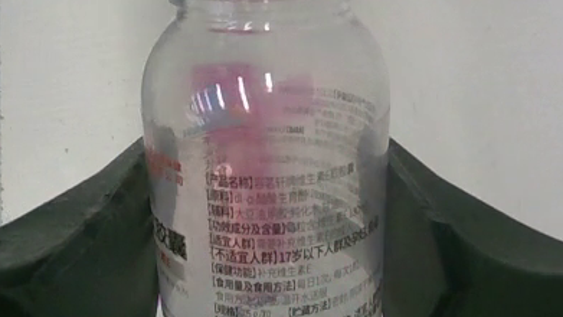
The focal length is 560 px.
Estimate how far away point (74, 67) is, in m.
0.366
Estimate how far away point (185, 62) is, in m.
0.099
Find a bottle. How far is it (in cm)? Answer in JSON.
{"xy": [267, 98], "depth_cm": 9.5}
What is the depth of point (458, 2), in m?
0.405
